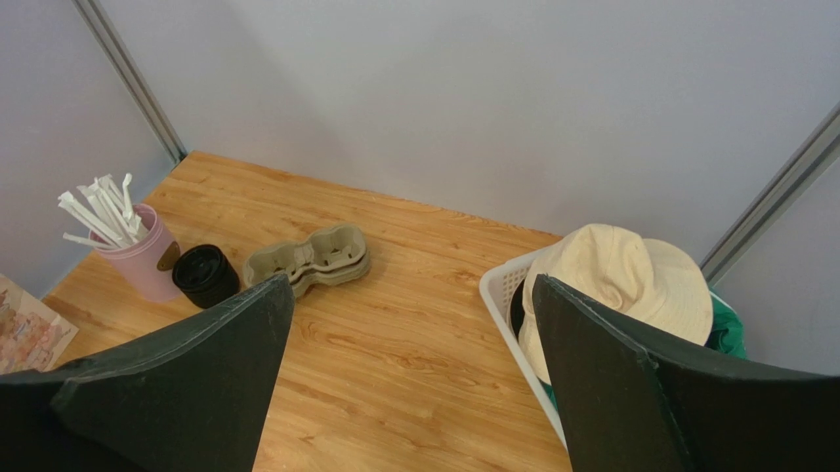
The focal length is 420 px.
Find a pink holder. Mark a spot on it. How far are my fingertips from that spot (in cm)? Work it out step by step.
Where the fingertips would meet: at (412, 283), depth ≈ 14.9 cm
Pink holder: at (141, 261), depth ≈ 69.2 cm
Ahead = object depth − fingertip depth = 69.2 − 14.9 = 54.3 cm
Right of the fingertips ≈ -45.0 cm
Down from the fingertips ≈ 2.7 cm
Straight-line distance = √(ahead² + right² + down²) = √(54.3² + (-45.0)² + 2.7²) = 70.6 cm
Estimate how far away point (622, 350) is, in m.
0.085
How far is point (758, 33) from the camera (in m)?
0.486
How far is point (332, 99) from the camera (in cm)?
77.7
